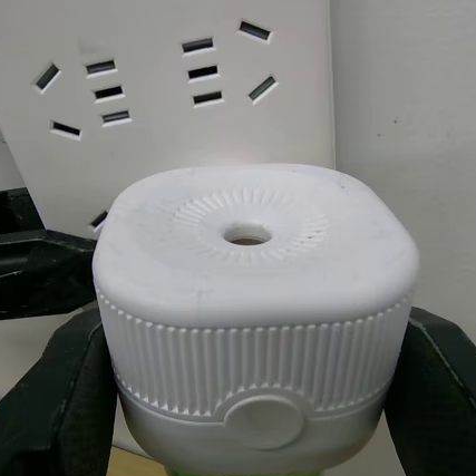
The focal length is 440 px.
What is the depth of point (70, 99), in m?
0.106
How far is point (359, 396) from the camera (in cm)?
7.3
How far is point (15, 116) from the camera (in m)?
0.107
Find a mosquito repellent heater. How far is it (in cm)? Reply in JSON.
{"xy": [255, 283], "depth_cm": 6.6}
